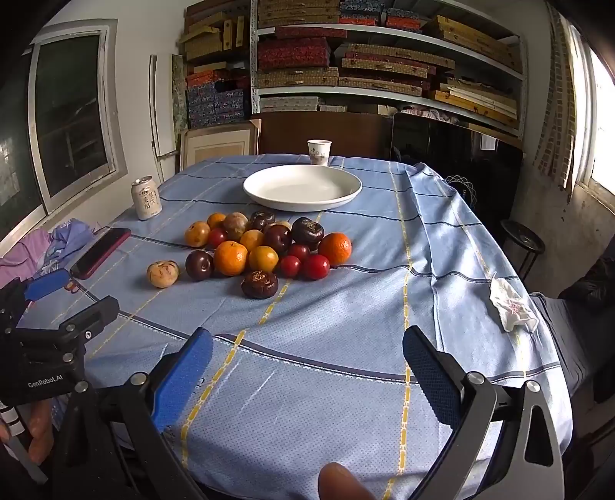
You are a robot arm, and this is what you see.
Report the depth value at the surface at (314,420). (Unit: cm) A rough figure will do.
Roughly 15 cm
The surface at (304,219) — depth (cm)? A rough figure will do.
Roughly 32 cm
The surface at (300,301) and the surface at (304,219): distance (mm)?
Roughly 116 mm
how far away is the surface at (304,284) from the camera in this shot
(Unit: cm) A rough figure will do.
Roughly 29 cm
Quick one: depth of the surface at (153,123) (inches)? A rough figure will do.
Roughly 46 in
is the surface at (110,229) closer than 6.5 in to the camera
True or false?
False
